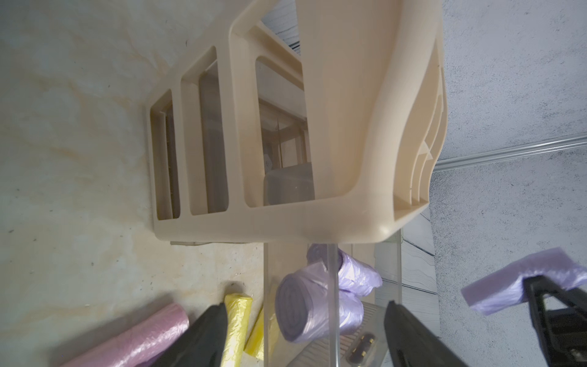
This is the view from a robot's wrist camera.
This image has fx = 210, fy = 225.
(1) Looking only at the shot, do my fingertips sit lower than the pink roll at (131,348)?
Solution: No.
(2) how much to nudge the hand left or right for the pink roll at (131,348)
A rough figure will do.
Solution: 6 in left.
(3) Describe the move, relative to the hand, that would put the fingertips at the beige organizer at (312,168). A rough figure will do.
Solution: 0 in right; 2 in up; 2 in forward.
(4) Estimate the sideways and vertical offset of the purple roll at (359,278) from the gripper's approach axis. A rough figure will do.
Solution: 2 in right; 3 in down.
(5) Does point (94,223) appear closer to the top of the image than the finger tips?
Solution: Yes.
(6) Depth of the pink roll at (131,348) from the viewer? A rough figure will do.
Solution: 7 in.
